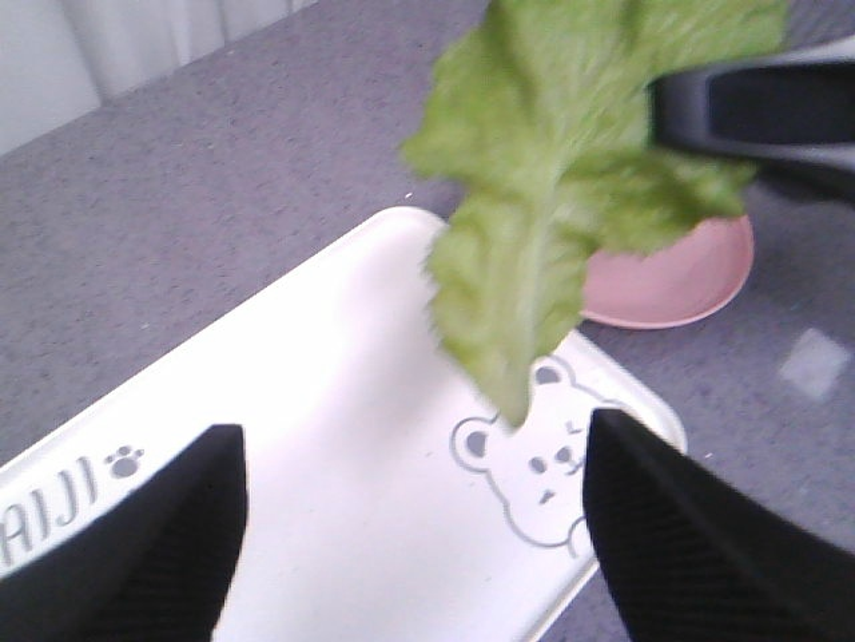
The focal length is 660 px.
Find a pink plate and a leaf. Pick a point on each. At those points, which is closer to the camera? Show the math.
Pink plate: at (669, 288), depth ≈ 48.9 cm
Leaf: at (536, 121), depth ≈ 21.1 cm
Compare the depths: 21.1 < 48.9
Closer to the camera: leaf
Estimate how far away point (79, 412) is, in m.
0.409
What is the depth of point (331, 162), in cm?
54.1
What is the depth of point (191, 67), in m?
0.593
